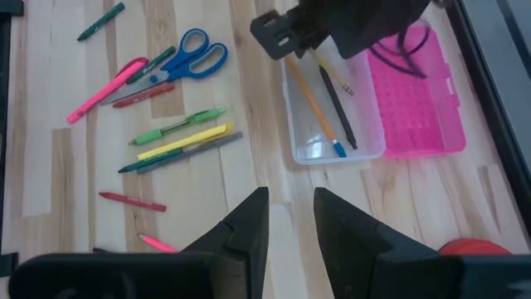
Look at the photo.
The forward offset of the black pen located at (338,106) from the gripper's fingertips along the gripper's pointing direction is 12 in.
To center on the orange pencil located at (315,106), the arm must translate right.
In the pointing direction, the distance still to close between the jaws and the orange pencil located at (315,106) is 12 in.
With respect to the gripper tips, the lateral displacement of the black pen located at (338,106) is 4 in right.
